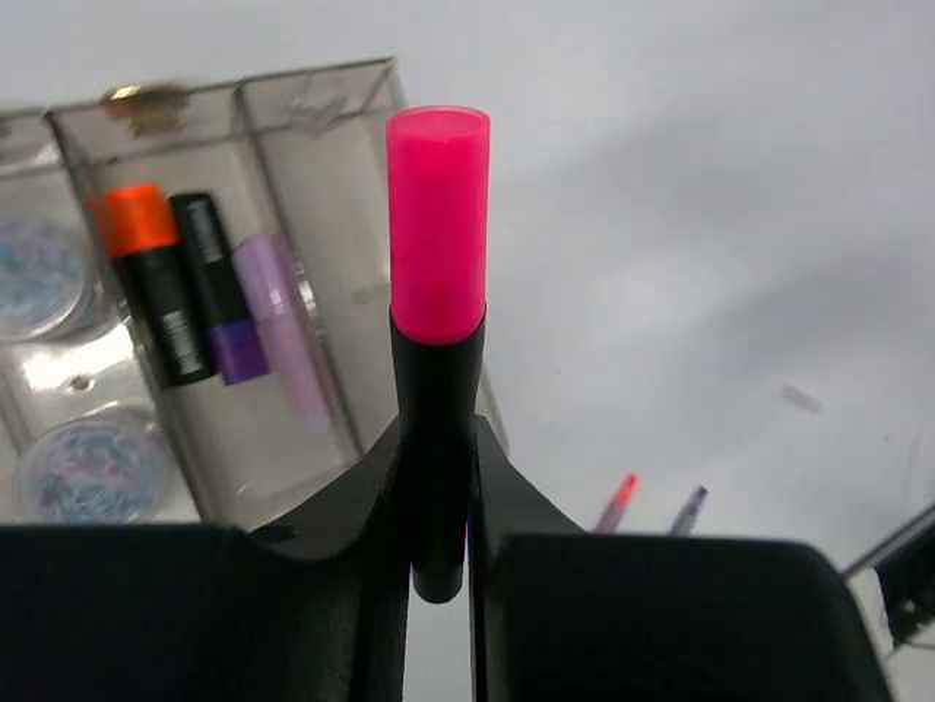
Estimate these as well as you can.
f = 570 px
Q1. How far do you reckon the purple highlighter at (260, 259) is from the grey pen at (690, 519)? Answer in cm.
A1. 37.0 cm

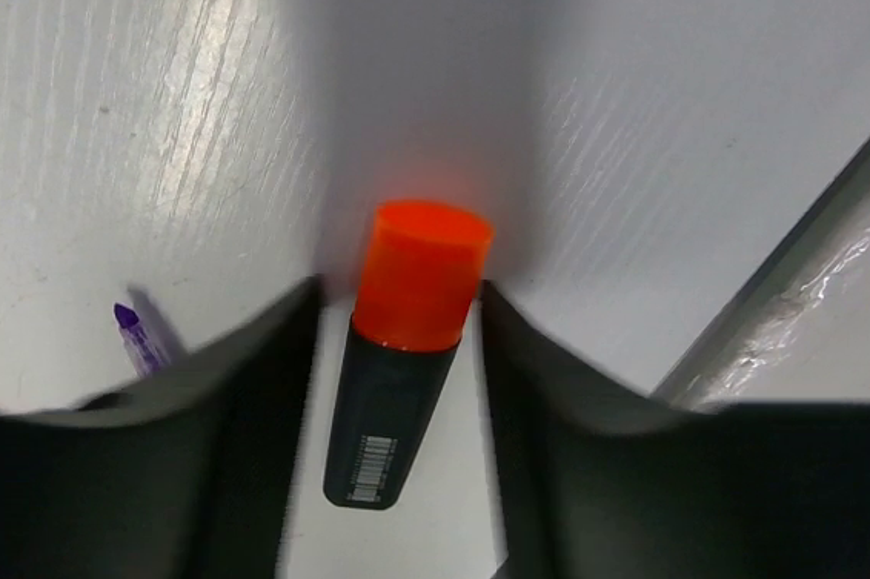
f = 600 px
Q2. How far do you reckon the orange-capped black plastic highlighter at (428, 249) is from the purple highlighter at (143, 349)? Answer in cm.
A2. 8.2 cm

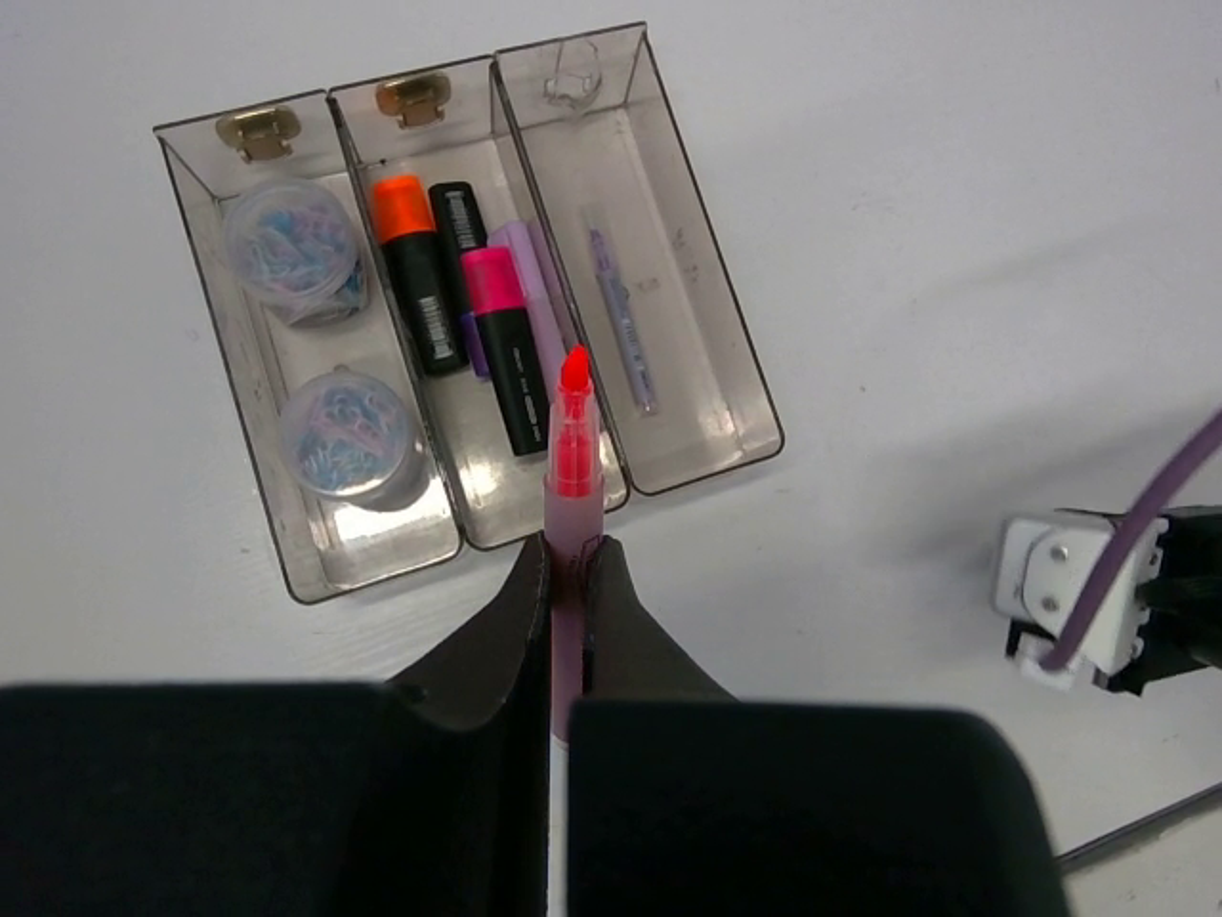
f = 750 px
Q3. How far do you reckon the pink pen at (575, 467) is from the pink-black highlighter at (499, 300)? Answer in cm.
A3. 26.1 cm

